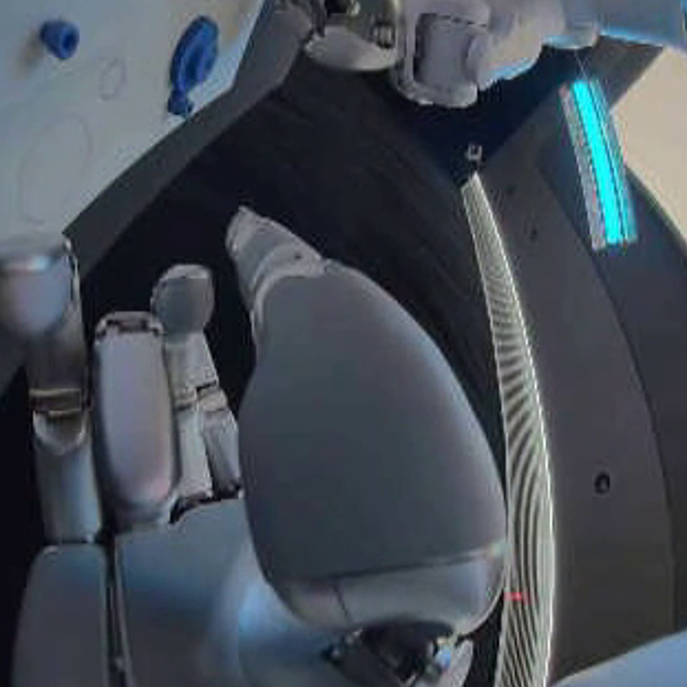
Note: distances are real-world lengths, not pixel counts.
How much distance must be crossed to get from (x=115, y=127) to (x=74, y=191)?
0.166ft

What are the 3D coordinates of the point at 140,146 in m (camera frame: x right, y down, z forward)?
(-0.178, -0.146, 0.202)

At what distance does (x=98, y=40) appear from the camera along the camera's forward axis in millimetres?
88

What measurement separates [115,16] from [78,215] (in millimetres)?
136

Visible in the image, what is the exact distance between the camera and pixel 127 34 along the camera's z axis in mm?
105

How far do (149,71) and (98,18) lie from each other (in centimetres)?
8.0

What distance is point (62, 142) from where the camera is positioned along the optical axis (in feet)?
0.344

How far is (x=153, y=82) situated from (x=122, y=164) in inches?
2.59

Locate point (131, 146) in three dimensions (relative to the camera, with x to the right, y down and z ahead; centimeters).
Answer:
(-17.6, -13.8, 18.7)

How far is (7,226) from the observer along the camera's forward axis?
9.0 centimetres

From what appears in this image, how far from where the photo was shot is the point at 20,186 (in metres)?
0.087

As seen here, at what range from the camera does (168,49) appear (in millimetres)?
156

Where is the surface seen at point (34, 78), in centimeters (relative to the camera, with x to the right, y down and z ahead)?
(-13.3, -9.9, 6.1)

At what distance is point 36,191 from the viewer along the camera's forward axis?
10.2 centimetres

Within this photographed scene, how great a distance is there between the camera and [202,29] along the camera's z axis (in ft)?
0.545

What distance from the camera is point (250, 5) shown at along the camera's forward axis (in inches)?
9.18
